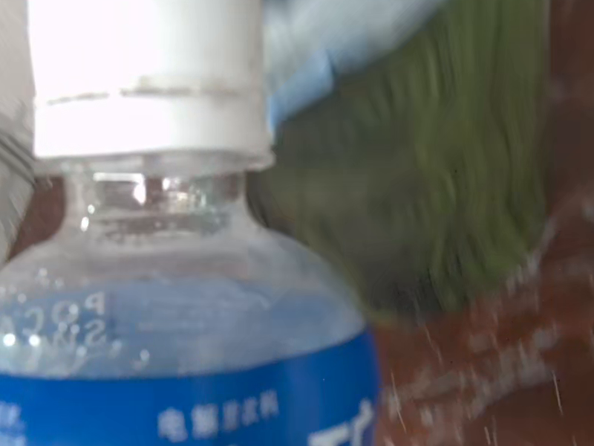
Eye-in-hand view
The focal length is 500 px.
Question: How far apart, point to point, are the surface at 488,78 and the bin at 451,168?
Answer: 1.6 inches or so.

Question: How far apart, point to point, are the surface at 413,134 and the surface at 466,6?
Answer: 1.9 inches or so.

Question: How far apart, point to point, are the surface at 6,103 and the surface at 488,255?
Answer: 28.9 inches or so.

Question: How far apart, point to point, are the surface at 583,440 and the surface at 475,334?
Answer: 3.3 inches or so.

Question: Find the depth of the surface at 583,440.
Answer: It's roughly 12.6 inches from the lens.

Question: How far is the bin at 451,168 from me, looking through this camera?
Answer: About 10.9 inches.

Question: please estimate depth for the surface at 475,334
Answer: 14.8 inches or so.

